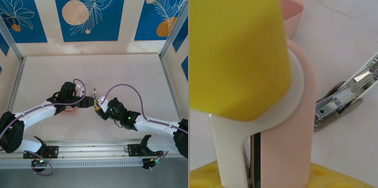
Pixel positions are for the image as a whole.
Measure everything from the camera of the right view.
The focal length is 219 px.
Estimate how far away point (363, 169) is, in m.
0.207
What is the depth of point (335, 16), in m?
0.320
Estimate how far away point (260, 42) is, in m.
0.040
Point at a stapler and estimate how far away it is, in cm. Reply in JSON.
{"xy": [360, 84], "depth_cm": 21.8}
